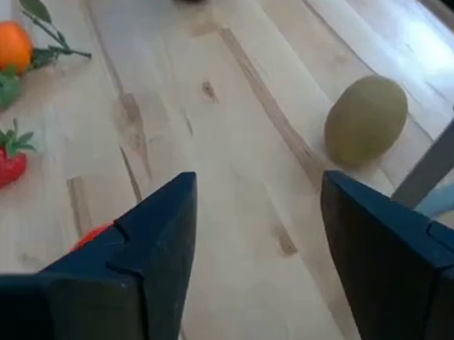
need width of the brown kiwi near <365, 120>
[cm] The physical width of the brown kiwi near <365, 120> comes out to 4.8 cm.
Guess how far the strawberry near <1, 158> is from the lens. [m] The strawberry near <1, 158> has a depth from the camera of 0.275 m.
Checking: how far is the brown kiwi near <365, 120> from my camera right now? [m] The brown kiwi near <365, 120> has a depth from the camera of 0.279 m.
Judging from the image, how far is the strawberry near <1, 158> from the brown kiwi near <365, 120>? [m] distance from the strawberry near <1, 158> to the brown kiwi near <365, 120> is roughly 0.250 m
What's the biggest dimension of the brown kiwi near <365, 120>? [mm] The span of the brown kiwi near <365, 120> along its longest direction is 69 mm.
